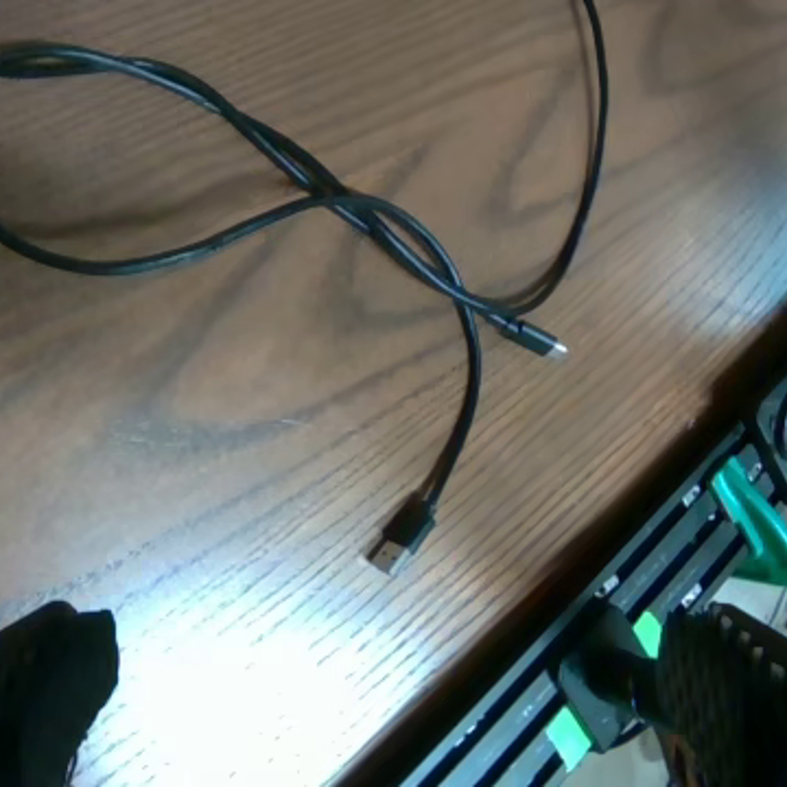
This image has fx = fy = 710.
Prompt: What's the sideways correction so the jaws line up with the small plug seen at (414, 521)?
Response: right by 1.0 centimetres

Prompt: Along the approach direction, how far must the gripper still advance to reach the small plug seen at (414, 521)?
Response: roughly 18.0 centimetres

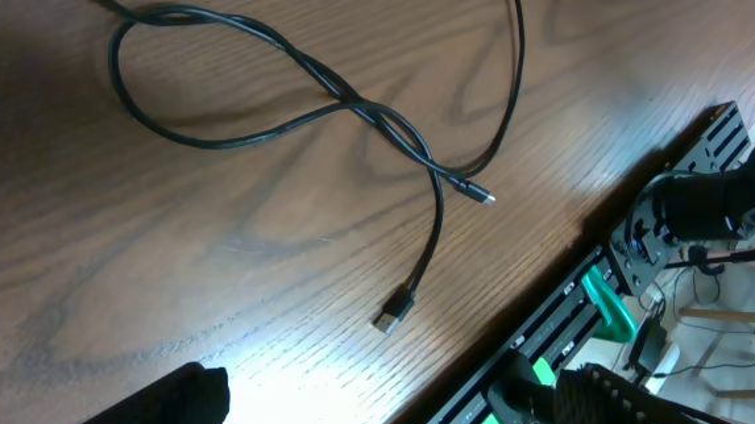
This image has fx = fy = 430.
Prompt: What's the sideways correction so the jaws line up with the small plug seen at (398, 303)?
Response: right by 0.3 centimetres

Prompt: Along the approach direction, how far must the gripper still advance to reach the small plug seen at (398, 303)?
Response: roughly 18.2 centimetres

